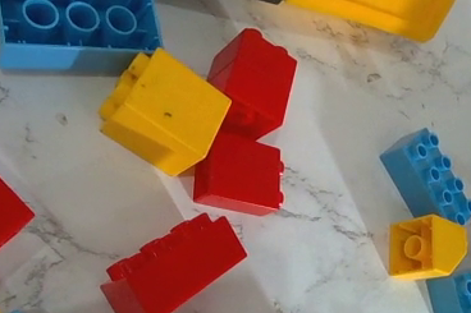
Prompt: Which way, rightward or leftward in the camera's view, must the yellow plastic brick near x=161, y=111 be slid to knock into the blue plastic brick near x=54, y=22?
[A] rightward
[B] leftward
Response: B

Prompt: If someone meant to list the yellow plastic brick near x=161, y=111 and the blue plastic brick near x=54, y=22 from left to right but mistakenly went right to left, which would they name first, the blue plastic brick near x=54, y=22 or the yellow plastic brick near x=161, y=111?
[A] the yellow plastic brick
[B] the blue plastic brick
Response: A

